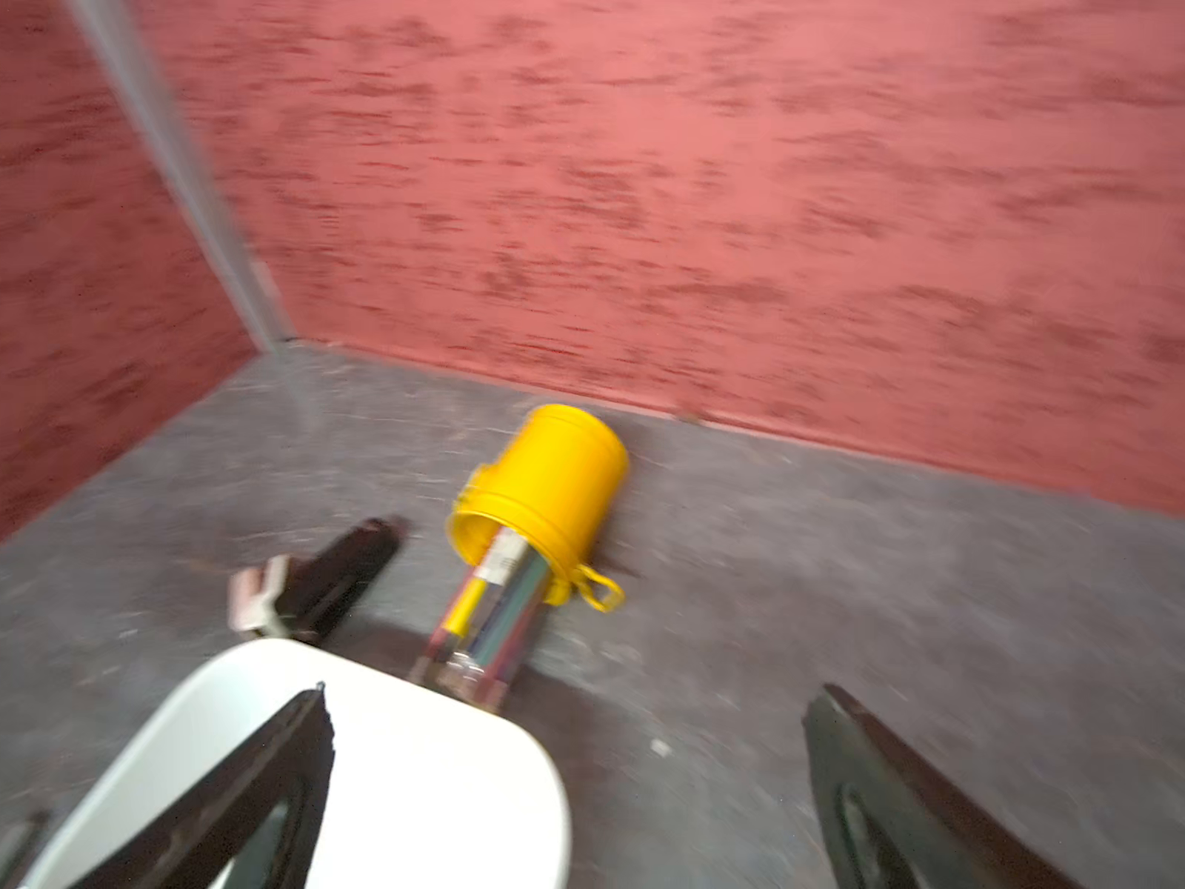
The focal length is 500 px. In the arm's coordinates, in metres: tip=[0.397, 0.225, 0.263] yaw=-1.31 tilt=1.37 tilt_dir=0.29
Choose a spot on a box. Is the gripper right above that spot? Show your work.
Box: at (442, 770)
Spot straight below the gripper: below the picture
Offset right in the picture ≈ -0.108 m
Offset up in the picture ≈ 0.083 m
Picture right, in the arm's axes = (cos(yaw), sin(yaw)) = (cos(-1.31), sin(-1.31)) = (0.258, -0.966)
Picture up, in the arm's axes = (-sin(yaw), cos(yaw)) = (0.966, 0.258)
Move = offset right · picture right + offset up · picture up = -0.108 · (0.258, -0.966) + 0.083 · (0.966, 0.258) = (0.052, 0.126) m
Target = tip + move = (0.397, 0.225) + (0.052, 0.126) = (0.449, 0.351) m
Length of the move = √(0.052² + 0.126²) = 0.136 m
Lined up (within 0.02 m)? 0.136 ≥ 0.02, so no
